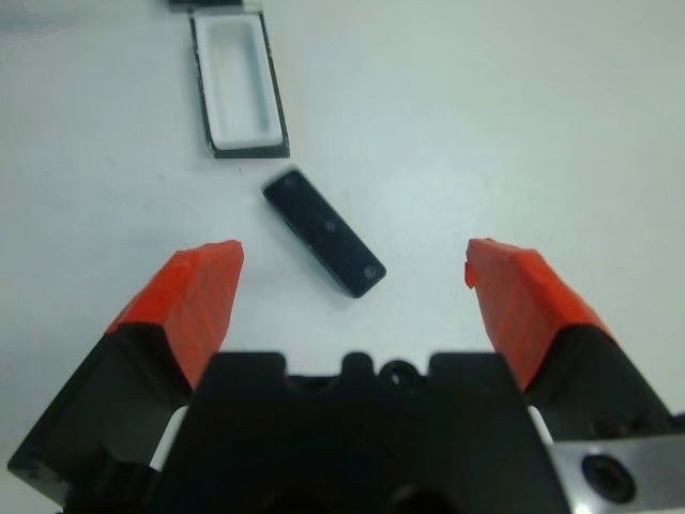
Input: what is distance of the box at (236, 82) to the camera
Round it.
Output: 0.20 meters
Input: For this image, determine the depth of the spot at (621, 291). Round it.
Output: 0.23 meters
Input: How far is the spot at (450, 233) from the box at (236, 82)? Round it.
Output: 0.17 meters
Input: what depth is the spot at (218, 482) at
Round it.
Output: 0.04 meters
